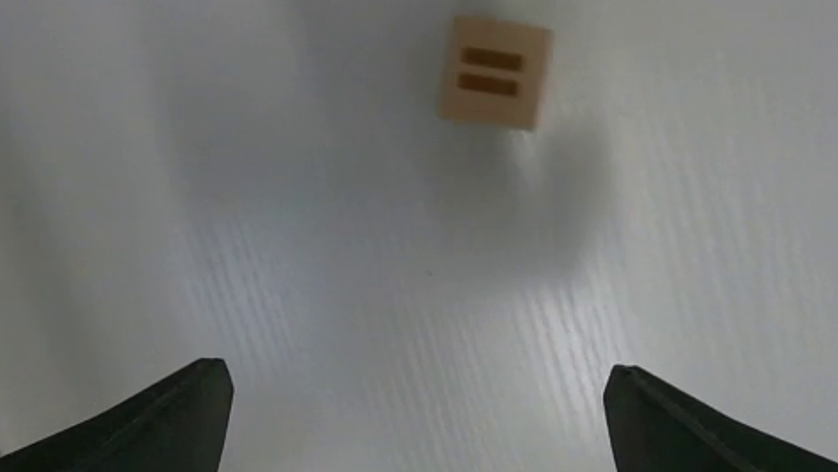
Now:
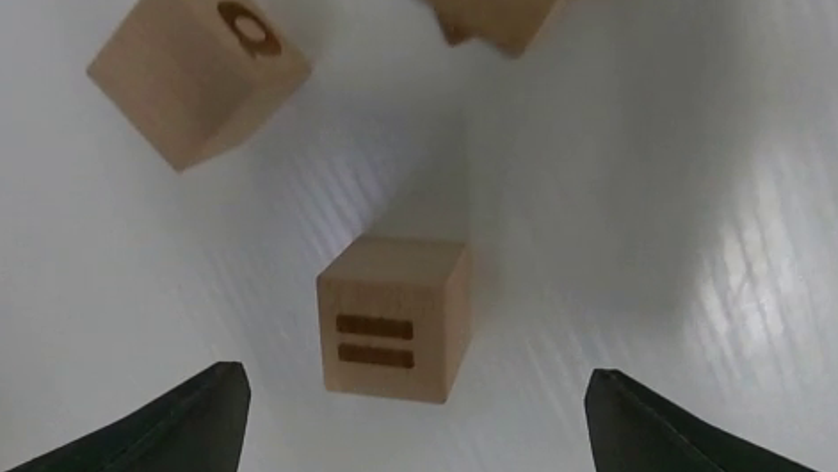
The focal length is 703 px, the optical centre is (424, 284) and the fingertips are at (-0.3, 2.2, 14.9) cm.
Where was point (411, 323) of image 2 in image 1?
[522, 57]
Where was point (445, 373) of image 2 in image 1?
[537, 105]
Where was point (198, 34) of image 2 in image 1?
out of view
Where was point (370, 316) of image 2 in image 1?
[491, 49]
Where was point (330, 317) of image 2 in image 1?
[456, 50]
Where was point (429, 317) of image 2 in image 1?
[535, 56]
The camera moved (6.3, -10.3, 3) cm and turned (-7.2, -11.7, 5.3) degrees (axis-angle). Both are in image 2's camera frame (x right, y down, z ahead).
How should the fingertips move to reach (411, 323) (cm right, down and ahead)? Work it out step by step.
In image 1: (522, 57)
Lens distortion: small
Without the rotation = (522, 57) rotated by (7.2, 11.7, -5.3) degrees = (656, -76)
Shift in y = -76 - 323 = -399 px
Pixels from centre = -76 - 284 = -360 px
Depth = (focal length * move down - pixels from centre * move ahead) / shift = (703 * (-10.3) - (-360) * 3) / (-399) = (-7240.9 - (-1080)) / (-399) = -6160.9 / (-399) = 15.4 cm
Right of the camera = (x - centre x) * depth / focal length = (411 - 424) * 15.4 / 703 = -0.3 cm
Down from the camera = (y - centre y) * depth / focal length = (323 - 284) * 15.4 / 703 = 0.9 cm
Offset = (right, down, depth) - fingertips = (-0.3, 0.9, 15.4) - (-0.3, 2.2, 14.9) = (0.0, -1.3, 0.5) cm
Between the fingers? maybe
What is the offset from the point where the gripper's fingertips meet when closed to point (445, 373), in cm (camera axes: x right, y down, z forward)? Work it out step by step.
In image 1: (537, 105)
Lens distortion: small
Without the rotation = (537, 105) rotated by (7.2, 11.7, -5.3) degrees = (676, -24)
Shift in y = -24 - 373 = -397 px
Pixels from centre = -24 - 284 = -308 px
Depth = (focal length * move down - pixels from centre * move ahead) / shift = (703 * (-10.3) - (-308) * 3) / (-397) = (-7240.9 - (-924)) / (-397) = -6316.9 / (-397) = 15.9 cm
Right of the camera = (x - centre x) * depth / focal length = (445 - 424) * 15.9 / 703 = 0.5 cm
Down from the camera = (y - centre y) * depth / focal length = (373 - 284) * 15.9 / 703 = 2.0 cm
Offset = (right, down, depth) - fingertips = (0.5, 2.0, 15.9) - (-0.3, 2.2, 14.9) = (0.8, -0.2, 1.0) cm
Between the fingers? maybe
